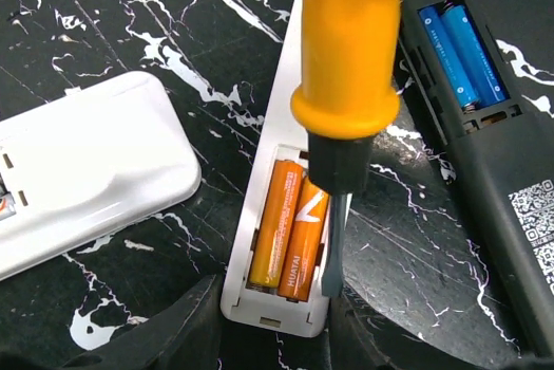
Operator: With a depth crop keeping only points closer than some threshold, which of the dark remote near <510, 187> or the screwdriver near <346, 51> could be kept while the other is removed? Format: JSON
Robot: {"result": "the screwdriver"}
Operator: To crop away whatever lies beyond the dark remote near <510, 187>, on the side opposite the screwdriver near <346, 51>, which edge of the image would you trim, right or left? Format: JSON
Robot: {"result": "right"}
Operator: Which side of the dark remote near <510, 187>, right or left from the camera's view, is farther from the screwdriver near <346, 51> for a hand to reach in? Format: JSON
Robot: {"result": "right"}
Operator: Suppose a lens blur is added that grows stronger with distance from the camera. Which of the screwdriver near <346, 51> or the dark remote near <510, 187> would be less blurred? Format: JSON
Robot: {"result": "the screwdriver"}
